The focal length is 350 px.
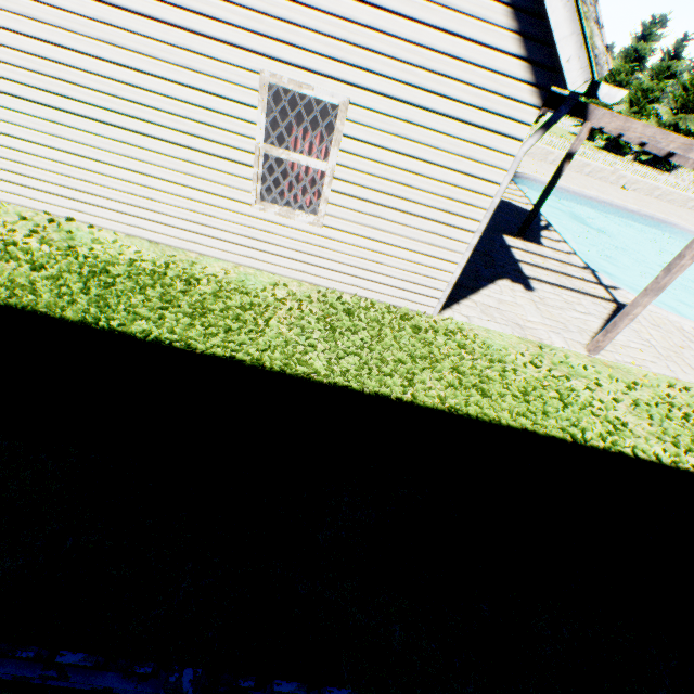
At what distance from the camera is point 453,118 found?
401 cm

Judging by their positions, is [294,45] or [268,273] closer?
[294,45]

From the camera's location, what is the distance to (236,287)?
16.6 ft

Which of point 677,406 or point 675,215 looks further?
point 675,215

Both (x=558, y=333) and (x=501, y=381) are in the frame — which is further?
(x=558, y=333)

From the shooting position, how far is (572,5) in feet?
10.0

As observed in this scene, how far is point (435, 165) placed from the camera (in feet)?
14.3

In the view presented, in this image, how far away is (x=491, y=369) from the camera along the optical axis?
5.25 m

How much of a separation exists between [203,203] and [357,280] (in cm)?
248

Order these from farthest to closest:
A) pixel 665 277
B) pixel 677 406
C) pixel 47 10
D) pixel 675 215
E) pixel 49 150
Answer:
1. pixel 675 215
2. pixel 677 406
3. pixel 665 277
4. pixel 49 150
5. pixel 47 10

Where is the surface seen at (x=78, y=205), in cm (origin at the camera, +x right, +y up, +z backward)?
(-395, 208, -511)

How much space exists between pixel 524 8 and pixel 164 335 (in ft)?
16.4

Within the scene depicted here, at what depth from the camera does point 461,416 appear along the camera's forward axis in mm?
4301

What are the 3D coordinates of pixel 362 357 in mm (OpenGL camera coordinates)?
(209, -137, -4617)

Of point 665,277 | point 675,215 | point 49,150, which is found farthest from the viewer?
point 675,215

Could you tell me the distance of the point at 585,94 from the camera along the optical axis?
3541mm

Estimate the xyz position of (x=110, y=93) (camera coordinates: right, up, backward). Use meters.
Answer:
(-2.83, 3.02, -4.14)

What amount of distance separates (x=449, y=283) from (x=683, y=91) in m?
45.0

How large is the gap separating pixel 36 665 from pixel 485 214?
18.2 ft

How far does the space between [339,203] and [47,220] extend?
4348 mm

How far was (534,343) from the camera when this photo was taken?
6.18 m

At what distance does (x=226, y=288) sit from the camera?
5004 millimetres

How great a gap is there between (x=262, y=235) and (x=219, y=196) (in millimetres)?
760
